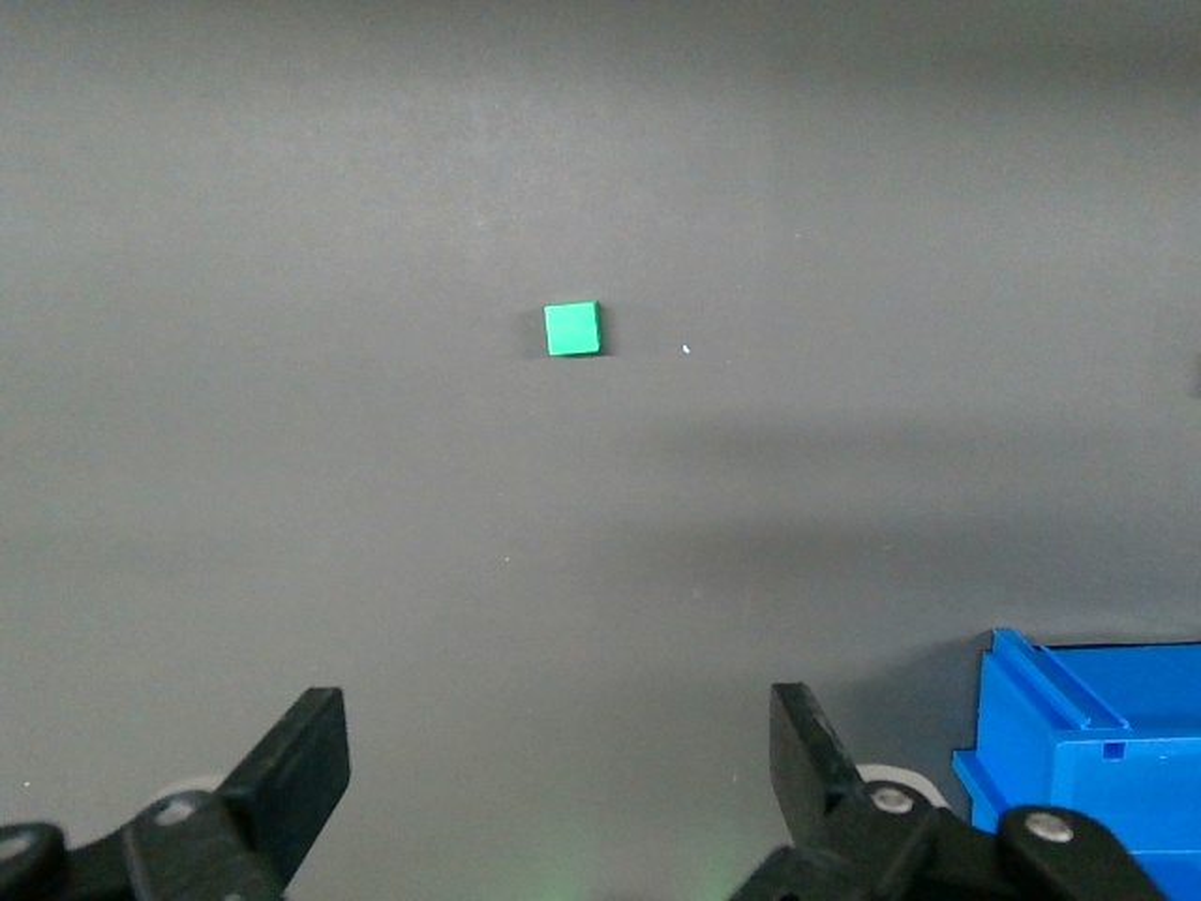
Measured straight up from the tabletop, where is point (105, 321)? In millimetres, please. 0 millimeters
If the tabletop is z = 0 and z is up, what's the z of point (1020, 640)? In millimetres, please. 18 millimeters
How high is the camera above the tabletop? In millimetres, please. 556 millimeters
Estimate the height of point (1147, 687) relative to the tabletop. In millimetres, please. 65 millimeters
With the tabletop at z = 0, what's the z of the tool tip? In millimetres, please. 412 millimeters
